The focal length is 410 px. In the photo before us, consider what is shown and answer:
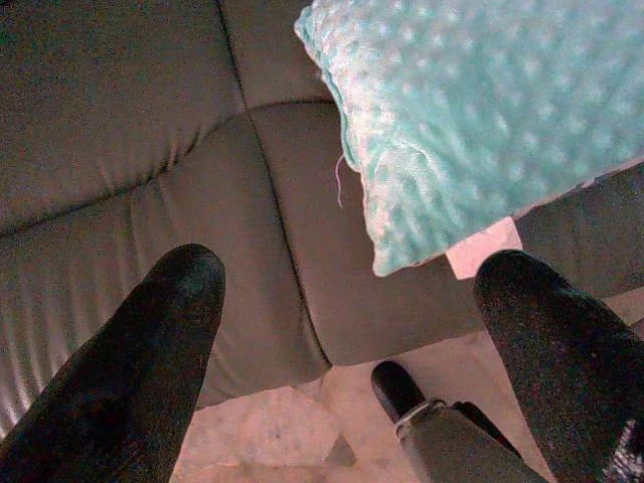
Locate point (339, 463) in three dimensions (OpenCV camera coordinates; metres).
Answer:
(0.026, 0.414, 0.755)

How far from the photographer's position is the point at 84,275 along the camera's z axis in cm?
36.6

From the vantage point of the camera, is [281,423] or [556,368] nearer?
[556,368]

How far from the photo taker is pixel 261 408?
787 millimetres

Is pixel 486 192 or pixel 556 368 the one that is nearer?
pixel 556 368

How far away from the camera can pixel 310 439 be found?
76.9cm

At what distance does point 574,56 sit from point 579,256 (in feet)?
0.507

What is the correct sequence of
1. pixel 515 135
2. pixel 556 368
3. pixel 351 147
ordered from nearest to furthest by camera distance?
pixel 556 368
pixel 515 135
pixel 351 147

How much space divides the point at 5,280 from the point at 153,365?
0.418 meters

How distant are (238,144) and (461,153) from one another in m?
0.216

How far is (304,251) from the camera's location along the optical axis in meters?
0.344

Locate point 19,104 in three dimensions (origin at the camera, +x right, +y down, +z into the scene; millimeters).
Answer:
(-312, -140, 412)

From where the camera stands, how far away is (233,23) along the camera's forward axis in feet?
1.361

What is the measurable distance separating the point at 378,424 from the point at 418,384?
10.3 cm

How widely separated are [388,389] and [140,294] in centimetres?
74.1

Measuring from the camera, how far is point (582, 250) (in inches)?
12.42

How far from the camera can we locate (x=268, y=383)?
0.345 meters

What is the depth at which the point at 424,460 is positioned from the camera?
367mm

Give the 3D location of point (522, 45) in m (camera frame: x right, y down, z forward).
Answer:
(0.115, -0.114, 0.236)

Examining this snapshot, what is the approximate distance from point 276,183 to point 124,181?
0.493 feet

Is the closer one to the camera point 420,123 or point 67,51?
point 420,123

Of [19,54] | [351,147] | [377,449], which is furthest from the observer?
[377,449]

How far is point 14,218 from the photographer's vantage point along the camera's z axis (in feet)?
1.274
